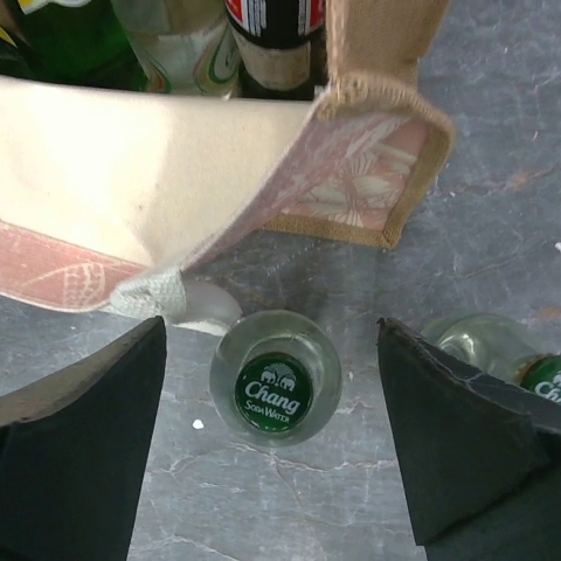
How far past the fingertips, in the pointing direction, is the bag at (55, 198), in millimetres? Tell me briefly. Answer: The bag at (55, 198) is 67mm ahead.
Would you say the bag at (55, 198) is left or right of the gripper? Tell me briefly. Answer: My answer: left.
